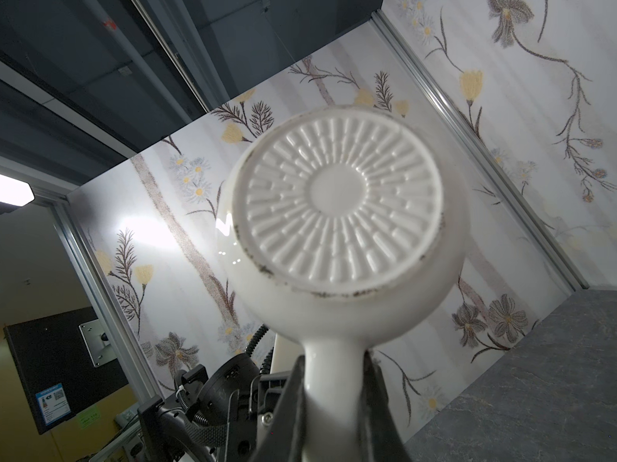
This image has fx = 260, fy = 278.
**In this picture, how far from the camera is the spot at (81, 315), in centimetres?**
Roughly 76.4 cm.

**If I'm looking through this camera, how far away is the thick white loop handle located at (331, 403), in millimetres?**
It's roughly 71 mm from the lens.

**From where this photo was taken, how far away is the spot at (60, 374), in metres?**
About 0.673 m.

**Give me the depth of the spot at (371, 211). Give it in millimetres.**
Depth: 83 mm.

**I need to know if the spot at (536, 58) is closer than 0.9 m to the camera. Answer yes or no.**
Yes.

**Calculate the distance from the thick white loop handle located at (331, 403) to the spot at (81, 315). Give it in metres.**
Somewhere around 0.934 m.

